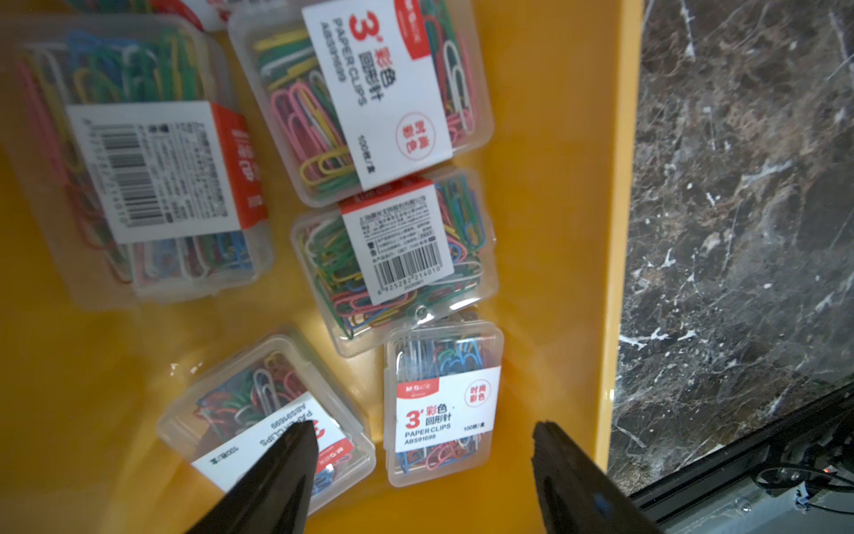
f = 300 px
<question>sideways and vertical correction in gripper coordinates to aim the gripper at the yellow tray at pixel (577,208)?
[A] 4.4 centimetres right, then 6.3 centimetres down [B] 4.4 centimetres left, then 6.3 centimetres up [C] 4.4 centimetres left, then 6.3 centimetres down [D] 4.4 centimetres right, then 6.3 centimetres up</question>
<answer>[D] 4.4 centimetres right, then 6.3 centimetres up</answer>
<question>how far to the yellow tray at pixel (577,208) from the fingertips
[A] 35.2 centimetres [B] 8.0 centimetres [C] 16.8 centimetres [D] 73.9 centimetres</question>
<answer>[B] 8.0 centimetres</answer>
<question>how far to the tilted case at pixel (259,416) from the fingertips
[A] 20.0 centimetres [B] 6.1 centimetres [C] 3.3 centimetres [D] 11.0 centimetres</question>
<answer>[B] 6.1 centimetres</answer>
